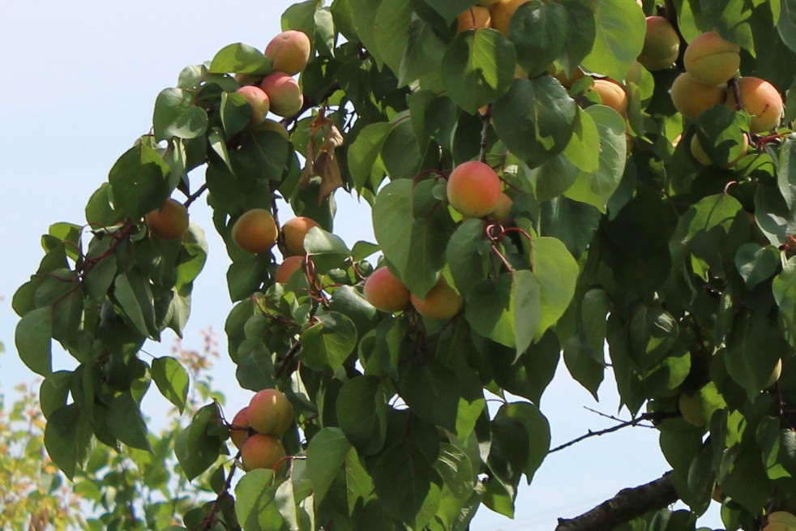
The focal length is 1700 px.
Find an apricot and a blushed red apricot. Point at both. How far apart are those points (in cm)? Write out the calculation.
Apricot: pixel (712, 58), depth ≈ 141.9 cm
Blushed red apricot: pixel (758, 103), depth ≈ 143.5 cm
Difference across the image ≈ 5.5 cm
Depth difference = 143.5 − 141.9 = 1.6 cm
Total distance = √(difference across the image² + depth difference²) = √(5.5² + 1.6²) = 5.7 cm
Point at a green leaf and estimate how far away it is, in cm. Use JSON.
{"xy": [608, 160], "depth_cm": 127.0}
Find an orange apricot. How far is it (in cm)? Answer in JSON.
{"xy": [473, 189], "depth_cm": 122.6}
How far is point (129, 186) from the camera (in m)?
1.614
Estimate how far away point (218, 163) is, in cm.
175.4
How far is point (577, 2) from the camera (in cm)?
127.0
